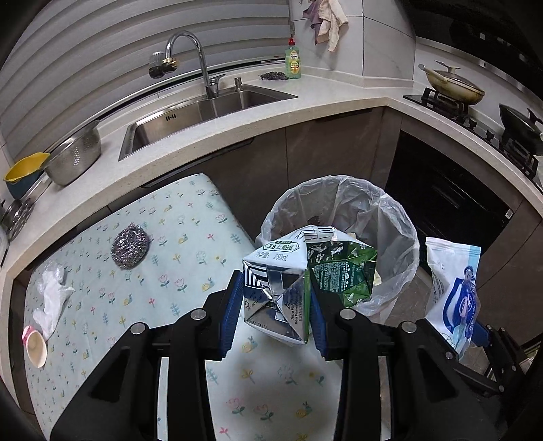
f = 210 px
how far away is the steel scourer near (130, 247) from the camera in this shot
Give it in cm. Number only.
27.4
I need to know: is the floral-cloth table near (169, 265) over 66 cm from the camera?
No.
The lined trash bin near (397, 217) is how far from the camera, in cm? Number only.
31.9
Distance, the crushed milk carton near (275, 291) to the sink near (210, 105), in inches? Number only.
35.3
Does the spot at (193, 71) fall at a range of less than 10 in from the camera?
No.
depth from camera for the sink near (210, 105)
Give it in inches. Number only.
30.6
